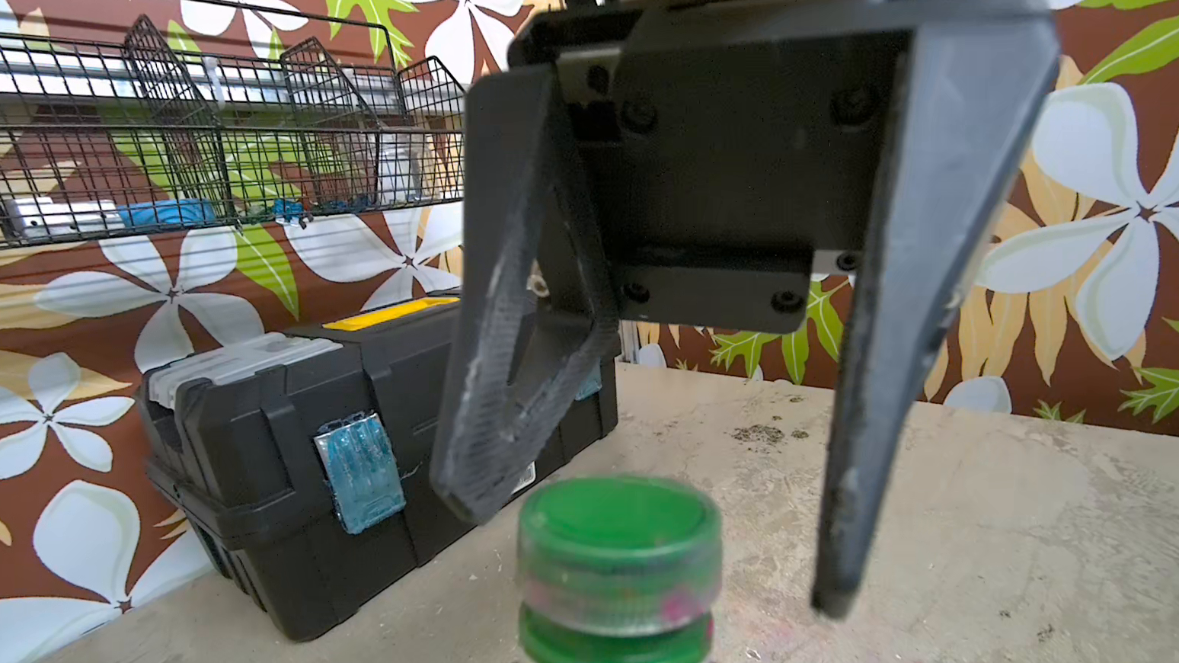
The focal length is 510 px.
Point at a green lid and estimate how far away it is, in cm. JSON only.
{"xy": [631, 581], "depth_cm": 6.8}
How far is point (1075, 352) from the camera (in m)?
0.577
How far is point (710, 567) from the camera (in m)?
0.073
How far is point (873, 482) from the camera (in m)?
0.066
